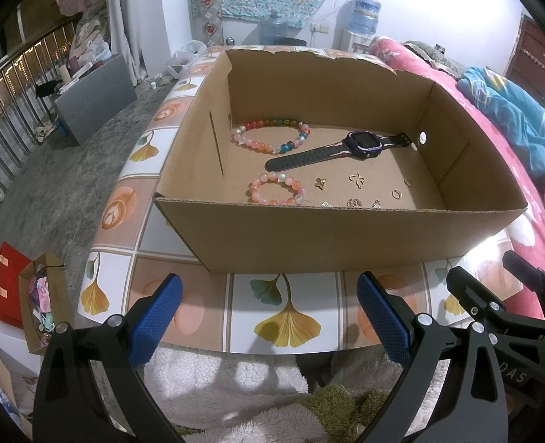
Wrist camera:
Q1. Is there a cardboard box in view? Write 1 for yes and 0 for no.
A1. 1

